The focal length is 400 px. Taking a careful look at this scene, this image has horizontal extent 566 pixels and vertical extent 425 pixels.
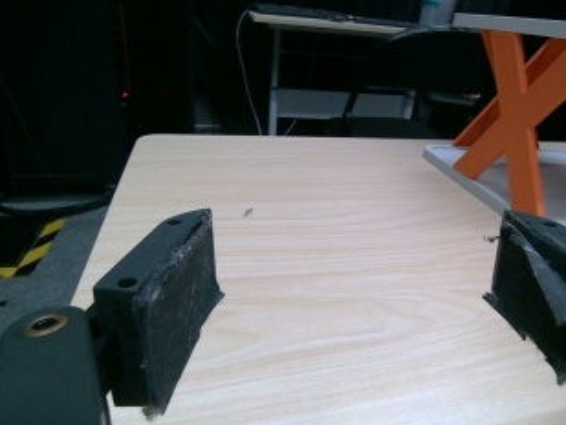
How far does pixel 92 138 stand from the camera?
1.59 metres

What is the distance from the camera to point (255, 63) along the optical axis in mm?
2105

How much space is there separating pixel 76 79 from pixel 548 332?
170.2 centimetres

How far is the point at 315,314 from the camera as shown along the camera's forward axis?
236 millimetres

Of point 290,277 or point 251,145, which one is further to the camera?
point 251,145

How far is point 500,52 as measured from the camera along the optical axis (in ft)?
1.19

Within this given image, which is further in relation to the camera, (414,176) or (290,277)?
(414,176)

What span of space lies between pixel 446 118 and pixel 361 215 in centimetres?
210.9

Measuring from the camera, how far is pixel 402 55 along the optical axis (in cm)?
102.8

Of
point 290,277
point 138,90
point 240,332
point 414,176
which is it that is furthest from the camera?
point 138,90

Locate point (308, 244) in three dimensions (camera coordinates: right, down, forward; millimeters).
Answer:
(20, 25, 305)

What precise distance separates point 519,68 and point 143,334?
39.5 centimetres

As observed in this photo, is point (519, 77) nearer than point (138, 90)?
Yes

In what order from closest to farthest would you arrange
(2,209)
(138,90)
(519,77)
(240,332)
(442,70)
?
(240,332) → (519,77) → (442,70) → (2,209) → (138,90)

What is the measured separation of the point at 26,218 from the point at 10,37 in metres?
0.62

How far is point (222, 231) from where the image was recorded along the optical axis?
1.034ft

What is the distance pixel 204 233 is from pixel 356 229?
0.25 meters

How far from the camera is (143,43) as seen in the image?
1891 millimetres

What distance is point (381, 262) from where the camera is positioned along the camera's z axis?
0.29 meters

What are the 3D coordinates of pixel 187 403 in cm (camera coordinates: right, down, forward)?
(-4.2, 8.5, 18.1)

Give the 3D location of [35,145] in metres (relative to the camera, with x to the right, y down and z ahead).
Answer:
(-0.920, -0.250, 1.581)

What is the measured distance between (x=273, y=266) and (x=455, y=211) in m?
0.20

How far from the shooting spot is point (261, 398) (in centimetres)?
18.4
